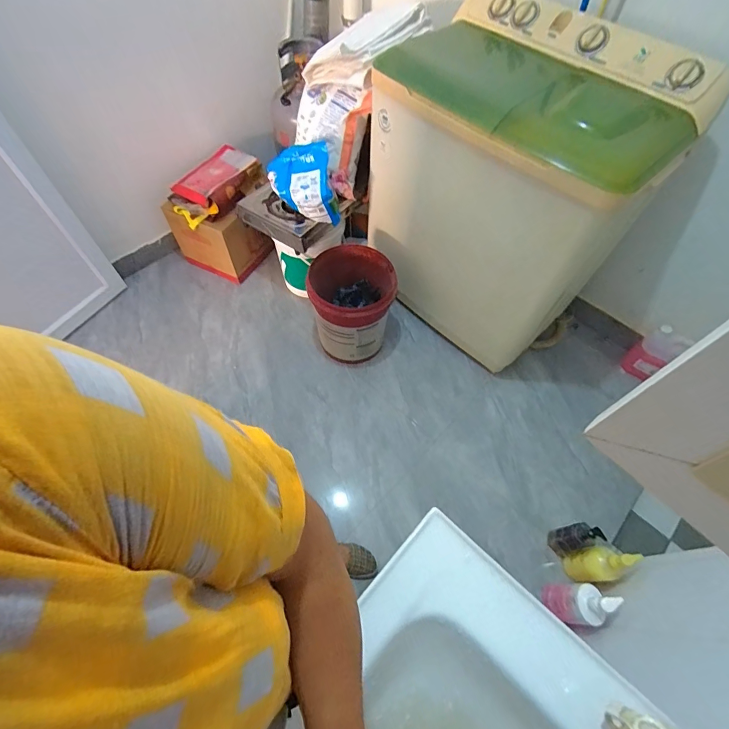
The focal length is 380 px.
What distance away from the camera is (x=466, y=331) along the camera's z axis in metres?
1.425

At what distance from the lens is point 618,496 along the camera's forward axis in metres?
1.347

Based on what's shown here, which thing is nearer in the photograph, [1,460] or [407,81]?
[1,460]

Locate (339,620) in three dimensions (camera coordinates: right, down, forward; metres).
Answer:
(-0.020, 0.205, 0.308)

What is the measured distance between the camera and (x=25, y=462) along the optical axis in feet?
0.402

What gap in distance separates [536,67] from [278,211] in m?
0.945

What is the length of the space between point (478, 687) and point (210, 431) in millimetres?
509

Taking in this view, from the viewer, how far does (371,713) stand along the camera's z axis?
19.06 inches

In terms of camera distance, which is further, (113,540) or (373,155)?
(373,155)

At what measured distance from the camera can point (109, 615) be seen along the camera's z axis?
13.8cm

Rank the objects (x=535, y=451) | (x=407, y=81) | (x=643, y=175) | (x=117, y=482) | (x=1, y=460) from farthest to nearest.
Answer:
(x=535, y=451), (x=407, y=81), (x=643, y=175), (x=117, y=482), (x=1, y=460)

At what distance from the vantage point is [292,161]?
1222mm

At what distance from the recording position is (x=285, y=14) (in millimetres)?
1397

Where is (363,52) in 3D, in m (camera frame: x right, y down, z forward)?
(-0.004, -0.926, 1.142)

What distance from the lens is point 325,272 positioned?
4.654ft

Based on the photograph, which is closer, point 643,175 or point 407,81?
point 643,175

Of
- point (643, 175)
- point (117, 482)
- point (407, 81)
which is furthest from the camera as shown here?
point (407, 81)

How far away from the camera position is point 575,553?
1128mm

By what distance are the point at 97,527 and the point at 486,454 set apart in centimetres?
135.8

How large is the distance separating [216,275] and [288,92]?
829mm

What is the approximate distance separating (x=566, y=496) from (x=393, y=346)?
81.6 centimetres

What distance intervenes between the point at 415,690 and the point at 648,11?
5.572 ft

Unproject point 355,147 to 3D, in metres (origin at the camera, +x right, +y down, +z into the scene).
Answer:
(-0.030, -0.739, 1.306)
